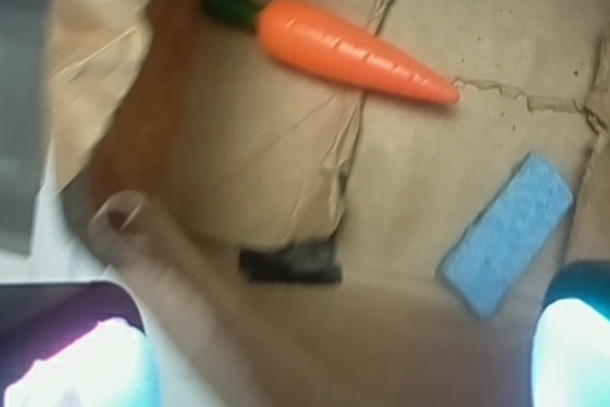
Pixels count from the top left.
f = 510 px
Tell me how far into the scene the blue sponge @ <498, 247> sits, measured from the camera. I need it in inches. roughly 8.1 inches
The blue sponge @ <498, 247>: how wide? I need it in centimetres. roughly 2.6 centimetres
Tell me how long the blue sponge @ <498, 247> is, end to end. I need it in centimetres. roughly 6.4 centimetres
